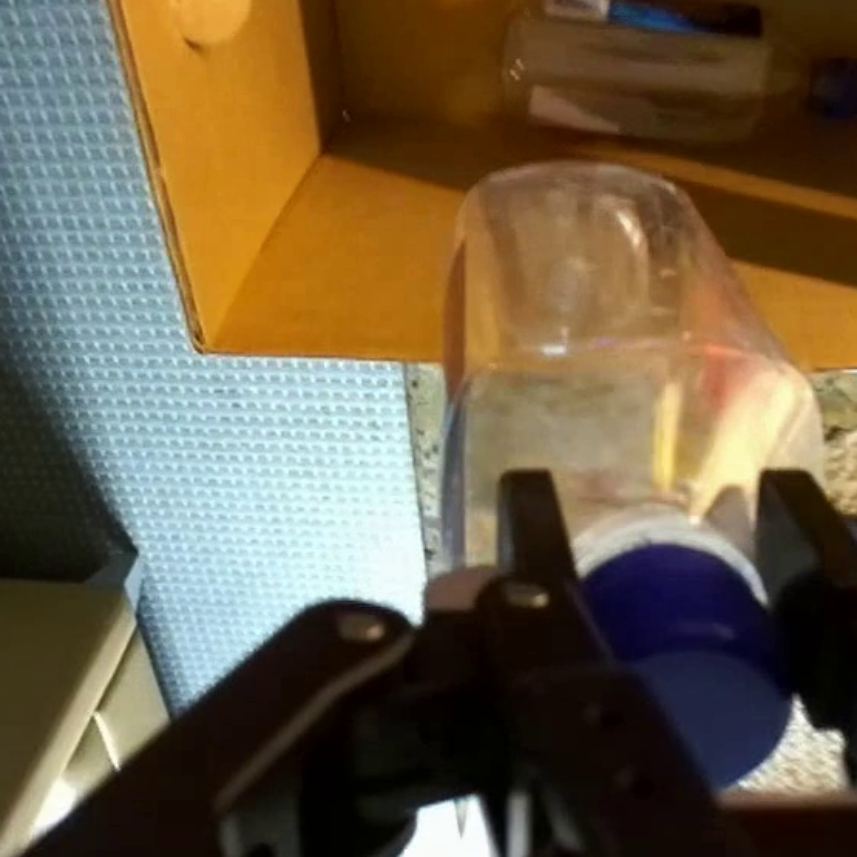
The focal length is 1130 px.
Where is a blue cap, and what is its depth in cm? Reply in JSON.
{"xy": [677, 609], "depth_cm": 14.6}
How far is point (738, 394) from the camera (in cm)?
18.6
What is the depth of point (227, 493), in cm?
194.7
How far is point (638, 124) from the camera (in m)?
0.577
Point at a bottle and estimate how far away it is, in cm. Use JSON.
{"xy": [629, 389], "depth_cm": 18.4}
